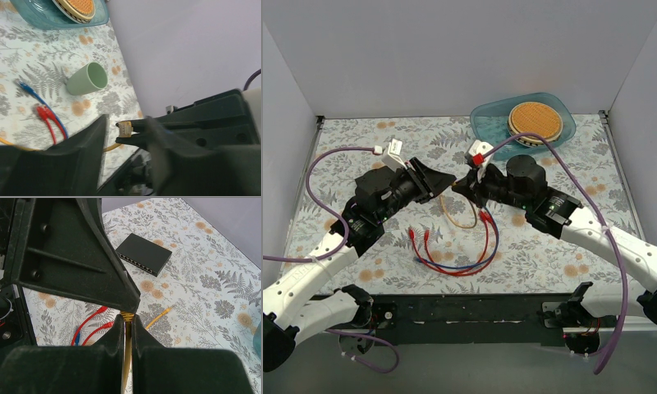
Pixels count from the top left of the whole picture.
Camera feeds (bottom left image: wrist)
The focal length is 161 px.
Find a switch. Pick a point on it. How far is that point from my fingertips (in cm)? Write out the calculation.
Where the fingertips would meet: pixel (129, 318), depth: about 14.9 cm
Switch: pixel (143, 259), depth: about 50.0 cm
Forward = object depth - fingertip depth = 50.0 - 14.9 = 35.1 cm
Right of the fingertips: about 4.2 cm
Down from the fingertips: about -13.7 cm
Total distance = sqrt(forward^2 + right^2 + down^2) = sqrt(35.1^2 + 4.2^2 + (-13.7)^2) = 37.9 cm
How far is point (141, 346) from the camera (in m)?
0.077
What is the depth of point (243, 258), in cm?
54.3
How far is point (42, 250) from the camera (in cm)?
10.6
